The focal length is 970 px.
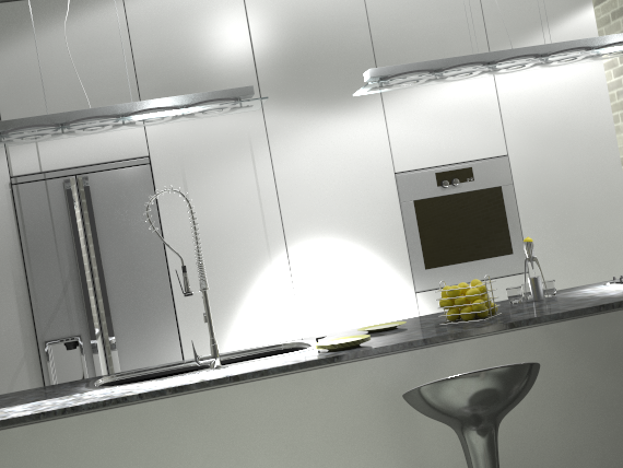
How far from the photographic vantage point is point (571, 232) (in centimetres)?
581

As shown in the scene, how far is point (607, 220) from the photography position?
231 inches

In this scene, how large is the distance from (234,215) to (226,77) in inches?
30.9

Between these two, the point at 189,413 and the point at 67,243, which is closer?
the point at 189,413

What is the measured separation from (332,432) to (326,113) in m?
2.45

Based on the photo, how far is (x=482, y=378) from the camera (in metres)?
2.99

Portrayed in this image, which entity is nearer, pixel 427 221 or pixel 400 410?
pixel 400 410

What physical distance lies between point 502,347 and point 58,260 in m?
2.58

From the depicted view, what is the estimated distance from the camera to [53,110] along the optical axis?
207 inches

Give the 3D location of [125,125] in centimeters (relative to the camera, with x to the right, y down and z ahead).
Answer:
(-80, -47, 414)

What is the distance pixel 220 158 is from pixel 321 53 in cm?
85

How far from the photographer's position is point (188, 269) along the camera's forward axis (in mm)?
5359

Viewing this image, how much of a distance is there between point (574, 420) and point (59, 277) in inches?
111

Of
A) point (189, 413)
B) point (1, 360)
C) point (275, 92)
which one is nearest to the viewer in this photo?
point (189, 413)

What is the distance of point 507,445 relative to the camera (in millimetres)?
3674

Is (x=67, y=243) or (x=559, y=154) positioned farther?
(x=559, y=154)

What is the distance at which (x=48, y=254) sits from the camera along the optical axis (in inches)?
204

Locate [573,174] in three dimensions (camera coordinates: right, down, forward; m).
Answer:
(1.56, -0.36, 5.83)

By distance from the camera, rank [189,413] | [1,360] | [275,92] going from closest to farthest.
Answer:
[189,413]
[1,360]
[275,92]

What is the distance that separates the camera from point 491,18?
577 cm

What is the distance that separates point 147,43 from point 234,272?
1370 millimetres

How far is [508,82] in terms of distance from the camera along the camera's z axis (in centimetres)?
578

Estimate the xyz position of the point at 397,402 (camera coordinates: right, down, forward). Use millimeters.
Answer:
(316, 624, 3599)
